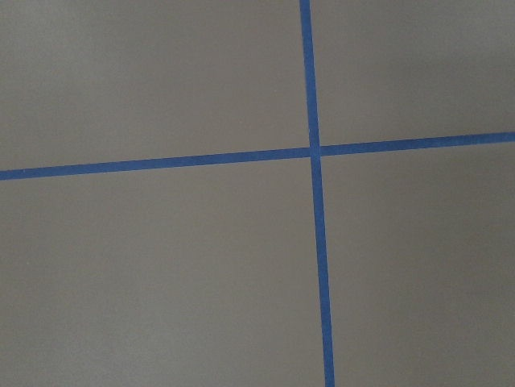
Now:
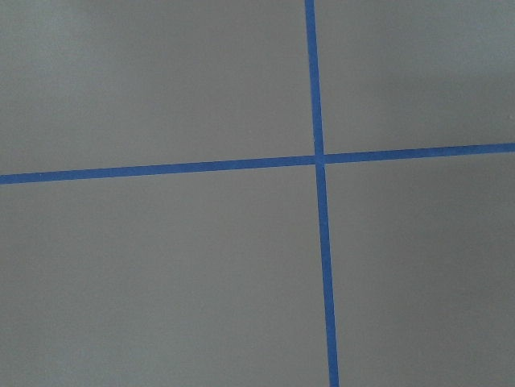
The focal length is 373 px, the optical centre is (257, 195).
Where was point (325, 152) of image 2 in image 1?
[321, 144]
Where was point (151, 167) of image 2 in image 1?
[137, 162]
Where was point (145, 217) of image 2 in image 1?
[132, 214]
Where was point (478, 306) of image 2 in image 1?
[483, 306]
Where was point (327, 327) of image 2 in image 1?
[322, 327]
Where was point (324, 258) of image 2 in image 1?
[320, 256]
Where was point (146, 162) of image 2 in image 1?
[131, 157]
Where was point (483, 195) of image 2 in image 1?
[492, 188]
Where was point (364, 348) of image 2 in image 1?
[362, 348]
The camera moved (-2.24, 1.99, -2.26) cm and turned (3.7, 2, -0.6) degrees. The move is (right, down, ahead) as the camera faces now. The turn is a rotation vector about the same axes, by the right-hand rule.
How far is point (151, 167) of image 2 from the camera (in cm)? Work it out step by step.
In image 1: (137, 162)
Lens distortion: small
With the camera's turn undone = (137, 162) rotated by (-3.7, -2, 0.6) degrees = (123, 185)
Shift in x = 123 - 151 = -28 px
Pixels from centre = 123 - 257 = -134 px
Depth = (focal length · move right - pixels from centre · move ahead) / shift = (373 · (-2.24) - (-134) · (-2.26)) / (-28) = (-835.52 - 302.84) / (-28) = -1138.36 / (-28) = 40.7 cm
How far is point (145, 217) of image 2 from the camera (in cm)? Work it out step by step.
In image 1: (132, 214)
Lens distortion: small
With the camera's turn undone = (132, 214) rotated by (-3.7, -2, 0.6) degrees = (116, 237)
Shift in x = 116 - 145 = -29 px
Pixels from centre = 116 - 257 = -141 px
Depth = (focal length · move right - pixels from centre · move ahead) / shift = (373 · (-2.24) - (-141) · (-2.26)) / (-29) = (-835.52 - 318.66) / (-29) = -1154.18 / (-29) = 39.8 cm
